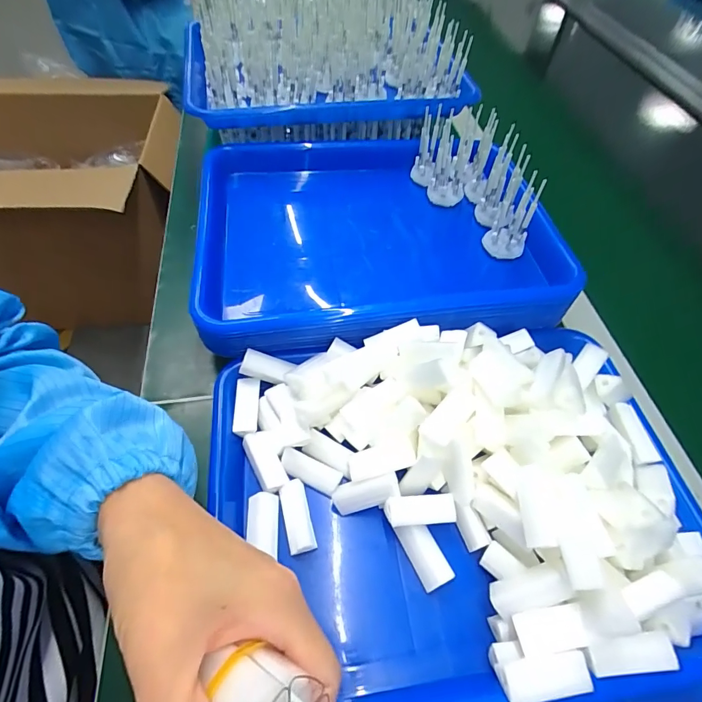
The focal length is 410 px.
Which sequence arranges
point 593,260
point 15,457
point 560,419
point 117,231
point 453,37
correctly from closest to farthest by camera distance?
point 15,457 → point 560,419 → point 453,37 → point 117,231 → point 593,260

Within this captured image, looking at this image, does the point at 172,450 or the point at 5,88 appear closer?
the point at 172,450

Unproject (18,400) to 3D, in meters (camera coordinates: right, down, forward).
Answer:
(-0.193, 0.029, 0.240)

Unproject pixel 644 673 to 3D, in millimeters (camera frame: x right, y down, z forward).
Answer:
(159, 175, 225)

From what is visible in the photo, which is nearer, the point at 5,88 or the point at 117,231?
the point at 117,231

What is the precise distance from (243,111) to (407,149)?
178mm

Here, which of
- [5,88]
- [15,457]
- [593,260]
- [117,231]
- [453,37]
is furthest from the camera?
[593,260]

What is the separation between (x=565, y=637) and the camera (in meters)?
0.23

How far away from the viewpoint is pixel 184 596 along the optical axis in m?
0.17

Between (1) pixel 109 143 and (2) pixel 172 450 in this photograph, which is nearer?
(2) pixel 172 450

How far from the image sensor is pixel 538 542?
0.775 feet

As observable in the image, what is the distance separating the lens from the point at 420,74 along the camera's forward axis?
49.2 centimetres

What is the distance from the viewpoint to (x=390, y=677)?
9.56 inches

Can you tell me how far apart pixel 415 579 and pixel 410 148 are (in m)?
0.42

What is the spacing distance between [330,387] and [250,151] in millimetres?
293

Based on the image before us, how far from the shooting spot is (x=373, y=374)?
0.32 metres

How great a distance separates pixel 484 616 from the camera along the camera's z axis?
0.26 m

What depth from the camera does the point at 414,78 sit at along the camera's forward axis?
481 mm

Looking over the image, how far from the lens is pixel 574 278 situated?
0.34 meters

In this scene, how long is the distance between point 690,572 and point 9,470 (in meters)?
0.37

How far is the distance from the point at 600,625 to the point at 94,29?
1.68m

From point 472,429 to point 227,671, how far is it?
7.53 inches

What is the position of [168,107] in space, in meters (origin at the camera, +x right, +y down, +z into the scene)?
(-0.488, -0.652, 1.112)
